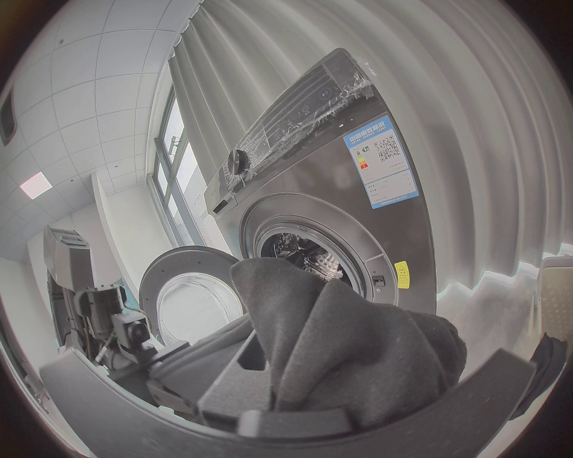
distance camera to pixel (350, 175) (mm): 204
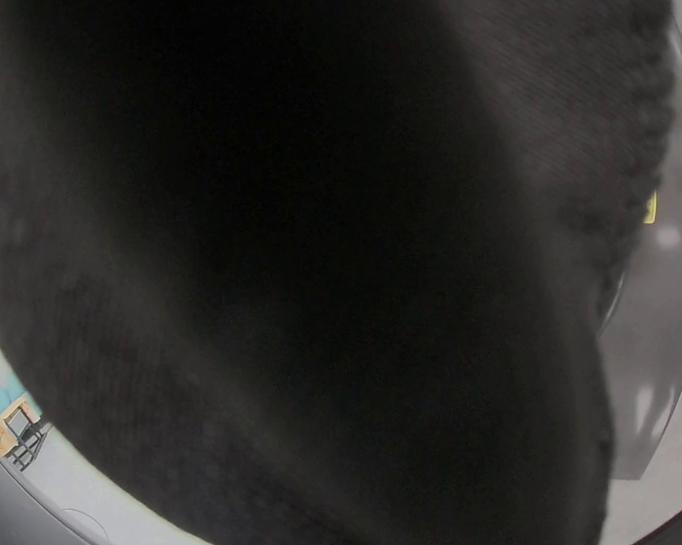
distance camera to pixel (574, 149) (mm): 127
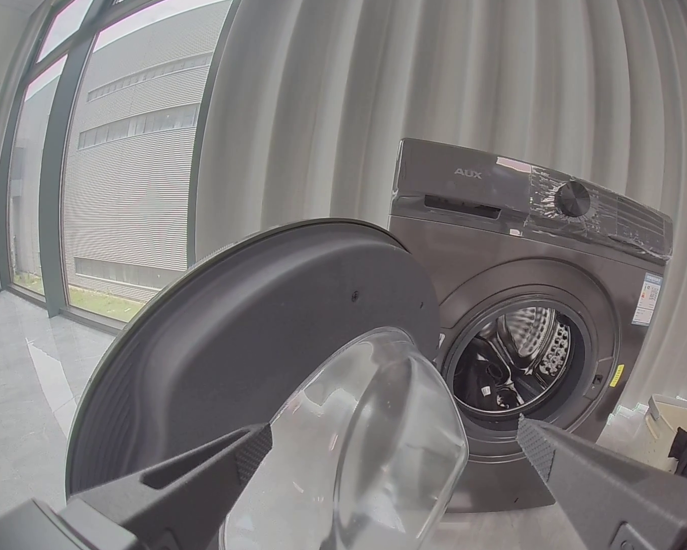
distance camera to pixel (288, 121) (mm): 755
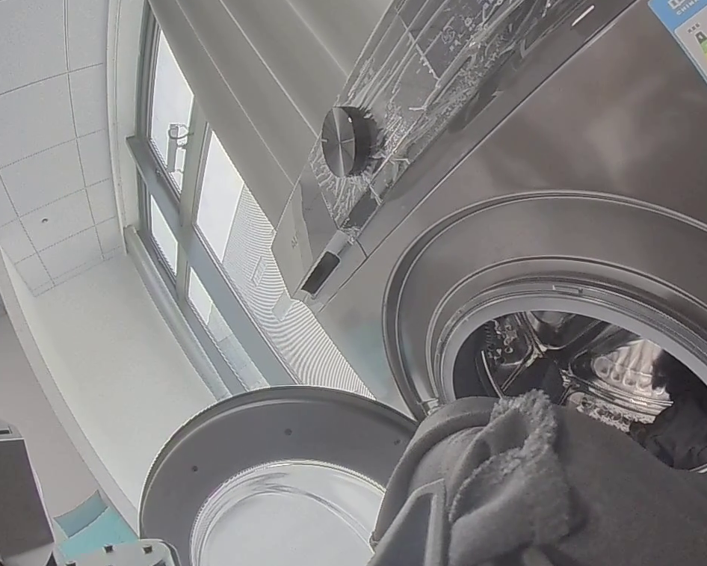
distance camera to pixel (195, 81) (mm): 1302
